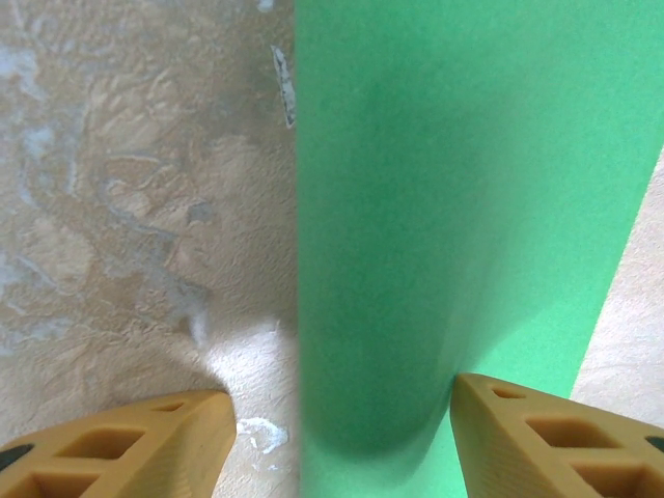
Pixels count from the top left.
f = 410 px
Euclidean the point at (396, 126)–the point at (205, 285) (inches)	1.8
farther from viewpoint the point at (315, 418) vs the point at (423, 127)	point at (315, 418)
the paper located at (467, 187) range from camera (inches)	3.1
